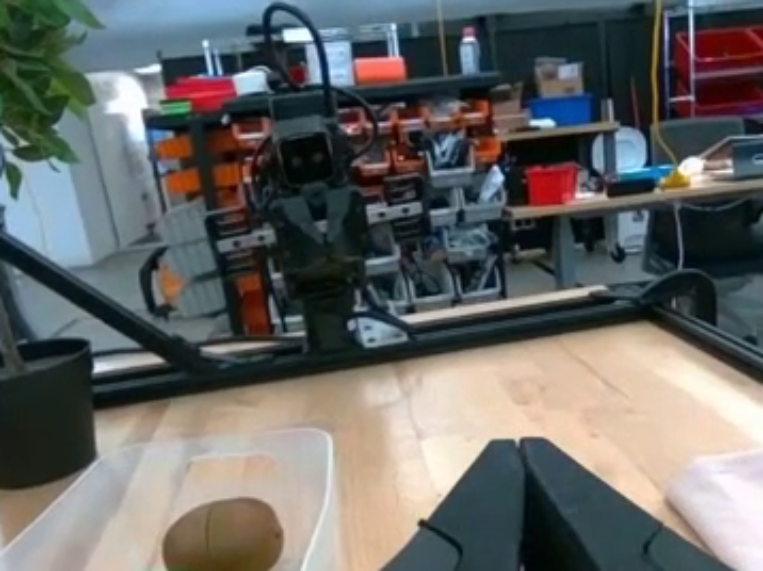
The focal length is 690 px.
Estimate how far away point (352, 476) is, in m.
0.514
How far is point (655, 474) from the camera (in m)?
0.468
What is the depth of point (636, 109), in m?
4.593
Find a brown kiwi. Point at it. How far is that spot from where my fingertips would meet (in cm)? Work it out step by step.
Where the fingertips would meet: pixel (516, 463), depth ≈ 10.9 cm
Brown kiwi: pixel (224, 540), depth ≈ 37.1 cm
Forward = object depth − fingertip depth = 37.1 − 10.9 = 26.2 cm
Right of the fingertips ≈ -13.3 cm
Down from the fingertips ≈ 8.6 cm
Distance = √(forward² + right² + down²) = √(26.2² + (-13.3)² + 8.6²) = 30.6 cm
